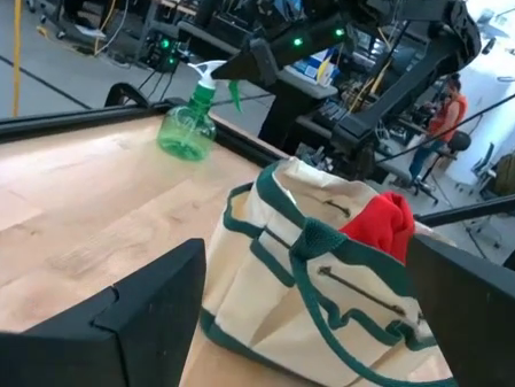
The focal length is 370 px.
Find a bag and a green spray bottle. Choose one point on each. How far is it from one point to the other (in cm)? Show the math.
Bag: pixel (310, 306), depth ≈ 22.2 cm
Green spray bottle: pixel (186, 138), depth ≈ 57.9 cm
Offset across the image ≈ 21.0 cm
Depth offset = 57.9 − 22.2 = 35.7 cm
Total distance = √(offset across the image² + depth offset²) = √(21.0² + 35.7²) = 41.4 cm
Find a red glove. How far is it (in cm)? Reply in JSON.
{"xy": [382, 226], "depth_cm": 28.5}
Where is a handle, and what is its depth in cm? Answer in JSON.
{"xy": [318, 241], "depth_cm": 22.5}
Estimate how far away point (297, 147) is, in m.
1.10
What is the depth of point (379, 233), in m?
0.28
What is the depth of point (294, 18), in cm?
51.9
